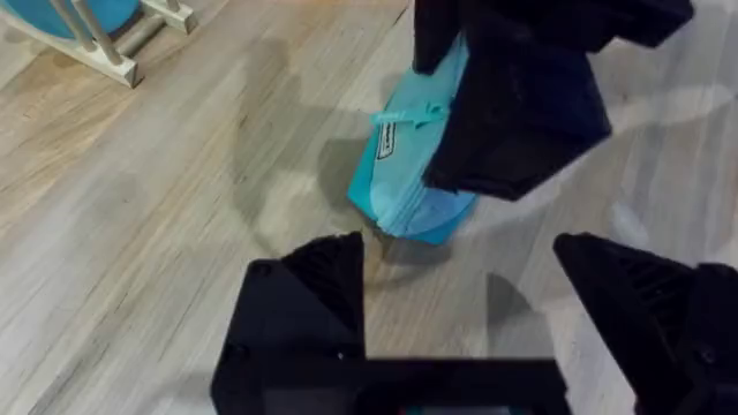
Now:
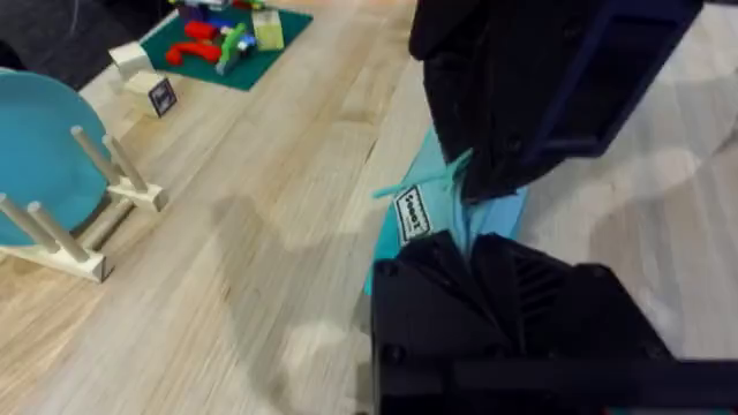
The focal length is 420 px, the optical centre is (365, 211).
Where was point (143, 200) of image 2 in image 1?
[175, 18]
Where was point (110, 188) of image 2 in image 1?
[144, 1]
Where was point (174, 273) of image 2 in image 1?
[198, 93]
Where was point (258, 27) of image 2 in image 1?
out of view
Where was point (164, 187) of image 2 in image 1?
[195, 9]
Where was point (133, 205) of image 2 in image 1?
[164, 22]
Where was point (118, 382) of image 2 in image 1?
[143, 173]
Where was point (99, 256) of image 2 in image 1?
[132, 63]
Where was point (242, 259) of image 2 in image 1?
[261, 94]
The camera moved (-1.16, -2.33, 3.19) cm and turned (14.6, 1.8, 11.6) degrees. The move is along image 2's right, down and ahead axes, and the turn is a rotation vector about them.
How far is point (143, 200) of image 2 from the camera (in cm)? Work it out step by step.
In image 1: (175, 18)
Lens distortion: small
With the camera's turn undone = (175, 18) rotated by (-14.6, -1.8, -11.6) degrees = (150, 174)
Shift in y = 174 − 200 = -26 px
Pixels from centre = 174 − 211 = -37 px
Depth = (focal length × move down − pixels from centre × move ahead) ÷ shift = (420 × (-2.33) − (-37) × 3.19) ÷ (-26) = (-978.6 − (-118.03)) ÷ (-26) = -860.57 ÷ (-26) = 33.1 cm
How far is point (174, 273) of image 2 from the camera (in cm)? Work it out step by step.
In image 1: (198, 93)
Lens distortion: small
With the camera's turn undone = (198, 93) rotated by (-14.6, -1.8, -11.6) degrees = (178, 238)
Shift in y = 238 − 273 = -35 px
Pixels from centre = 238 − 211 = 27 px
Depth = (focal length × move down − pixels from centre × move ahead) ÷ shift = (420 × (-2.33) − 27 × 3.19) ÷ (-35) = (-978.6 − 86.13) ÷ (-35) = -1064.73 ÷ (-35) = 30.4 cm
